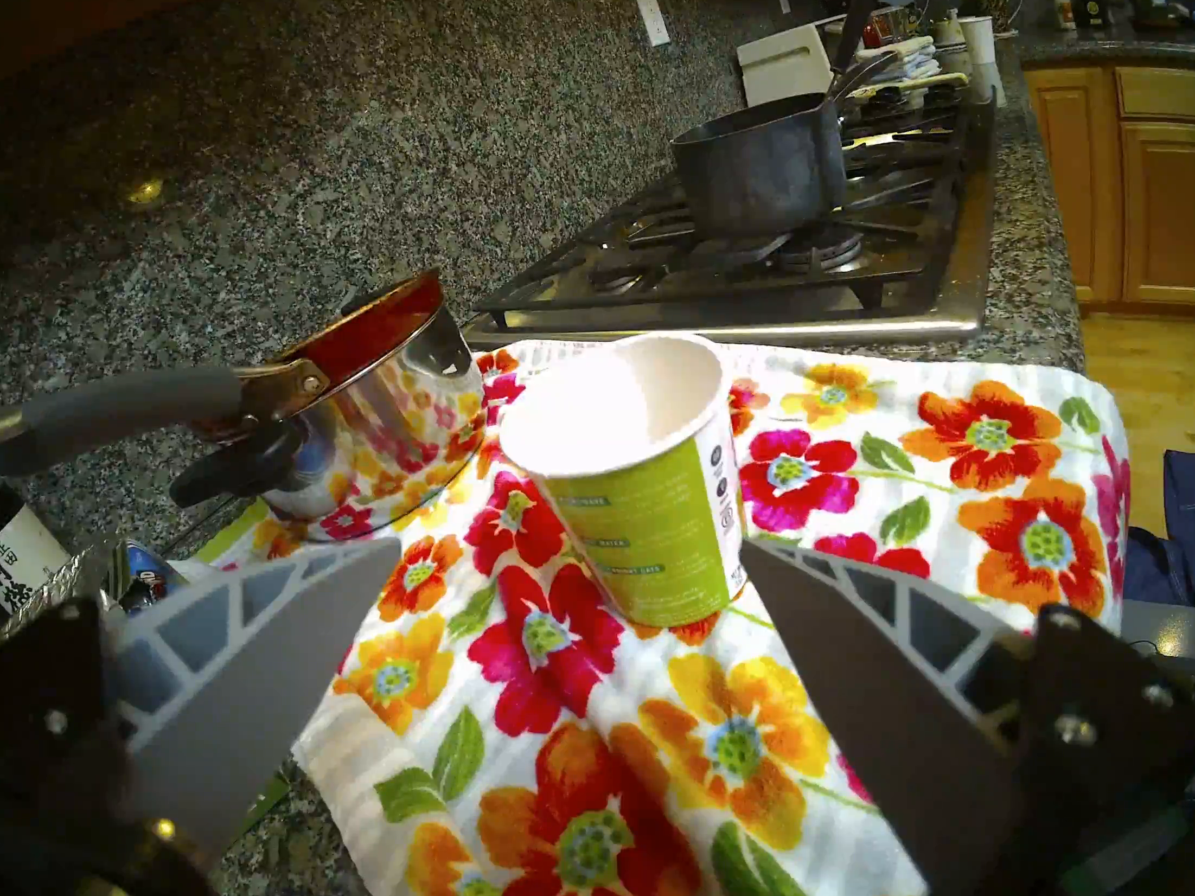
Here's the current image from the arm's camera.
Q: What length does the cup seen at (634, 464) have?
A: I'd say 11.4 centimetres.
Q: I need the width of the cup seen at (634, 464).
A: 6.7 centimetres or so.
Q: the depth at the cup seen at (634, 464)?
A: Maybe 15.6 centimetres.
